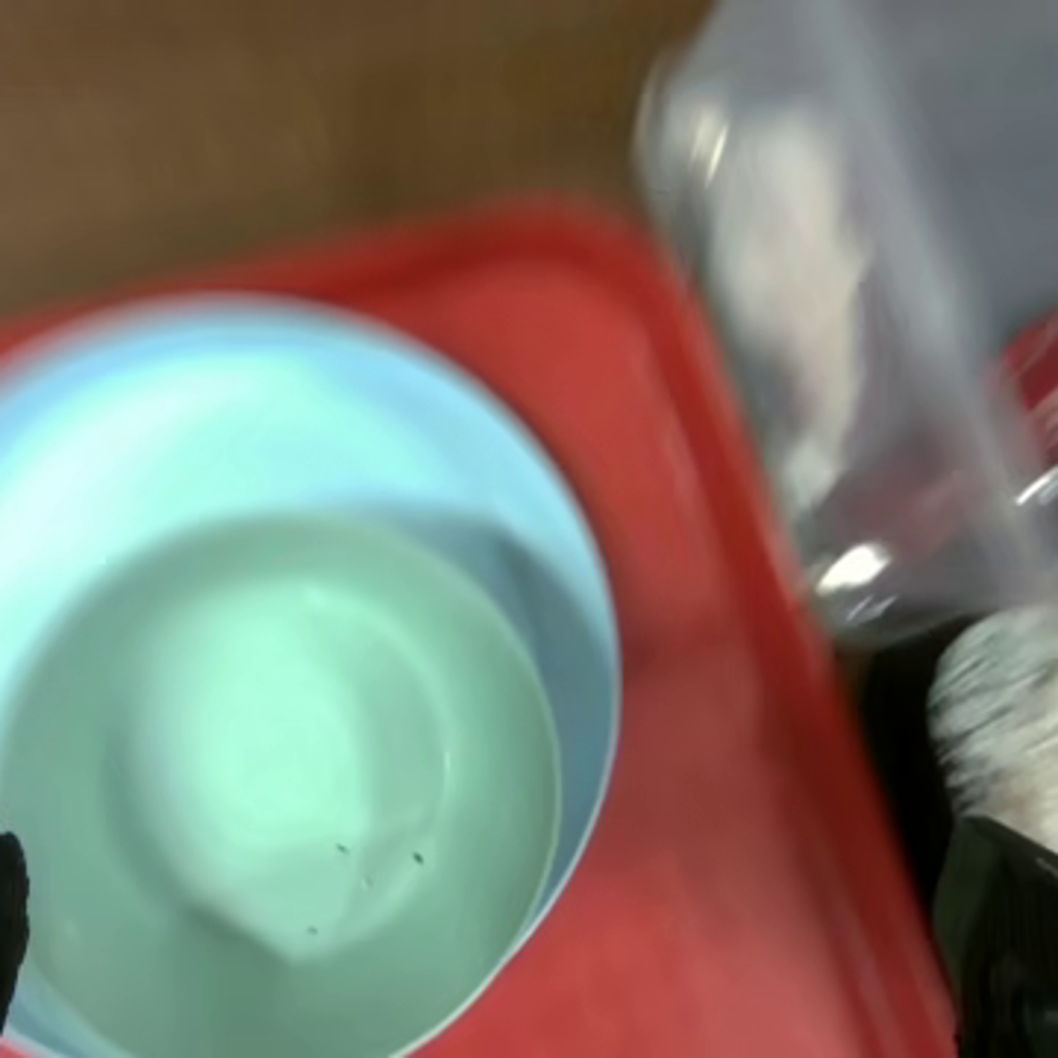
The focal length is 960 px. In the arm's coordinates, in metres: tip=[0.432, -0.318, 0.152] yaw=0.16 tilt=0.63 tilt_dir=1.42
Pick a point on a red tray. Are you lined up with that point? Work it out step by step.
Red tray: pixel (727, 944)
Where the gripper would land if lowered straight down: (348, 747)
Error right in the image: about 0.107 m
Error up in the image: about -0.055 m
Image right, in the arm's axes = (cos(yaw), sin(yaw)) = (cos(0.16), sin(0.16)) = (0.987, 0.159)
Image up, in the arm's axes = (-sin(yaw), cos(yaw)) = (-0.159, 0.987)
Move = error right * image right + error up * image up = 0.107 * (0.987, 0.159) + (-0.055) * (-0.159, 0.987) = (0.114, -0.037) m
New position = tip + move = (0.432, -0.318) + (0.114, -0.037) = (0.546, -0.355) m
Length of the move = sqrt(0.114^2 + (-0.037)^2) = 0.120 m
Lined up (within 0.02 m)? 0.120 >= 0.02, so no
